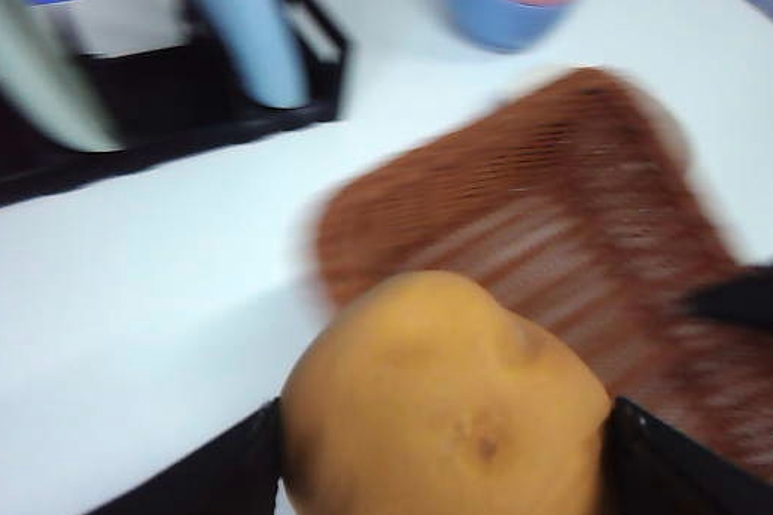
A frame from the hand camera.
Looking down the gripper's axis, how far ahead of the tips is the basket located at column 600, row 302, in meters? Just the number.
0.280
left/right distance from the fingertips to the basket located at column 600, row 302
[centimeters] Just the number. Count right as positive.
9.7
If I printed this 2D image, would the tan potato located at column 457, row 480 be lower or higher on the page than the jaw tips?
lower
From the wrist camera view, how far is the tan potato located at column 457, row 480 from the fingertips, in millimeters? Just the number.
28
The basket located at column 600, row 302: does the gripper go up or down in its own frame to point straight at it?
down
